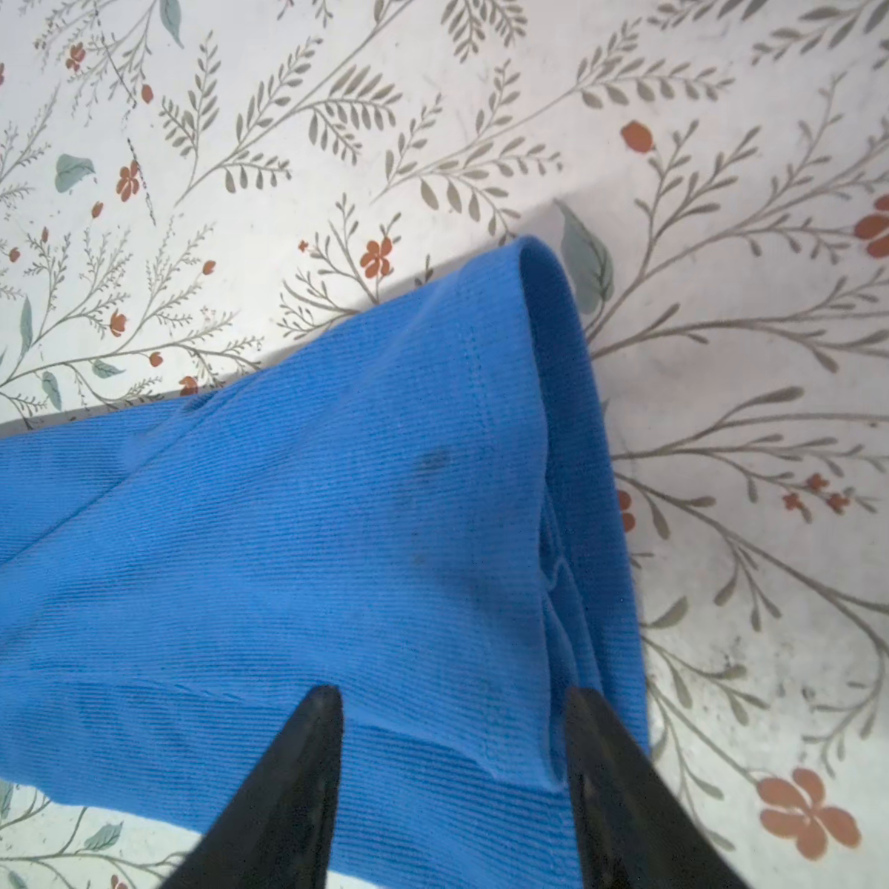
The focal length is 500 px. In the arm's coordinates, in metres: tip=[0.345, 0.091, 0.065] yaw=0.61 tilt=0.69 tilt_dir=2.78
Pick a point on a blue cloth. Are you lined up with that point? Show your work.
Blue cloth: at (81, 600)
Spot straight below the gripper: (528, 636)
Error right in the image: about -0.192 m
Error up in the image: about -0.005 m, ignoring height (the point only appears above the landing spot because of the viewpoint)
Image right, in the arm's axes = (cos(yaw), sin(yaw)) = (cos(0.61), sin(0.61)) = (0.820, 0.573)
Image up, in the arm's axes = (-sin(yaw), cos(yaw)) = (-0.573, 0.820)
Move = error right * image right + error up * image up = -0.192 * (0.820, 0.573) + (-0.005) * (-0.573, 0.820) = (-0.155, -0.114) m
Goal = tip + move = (0.345, 0.091) + (-0.155, -0.114) = (0.190, -0.023) m
Length of the move = sqrt((-0.155)^2 + (-0.114)^2) = 0.192 m
Lined up (within 0.02 m)? 0.192 >= 0.02, so no
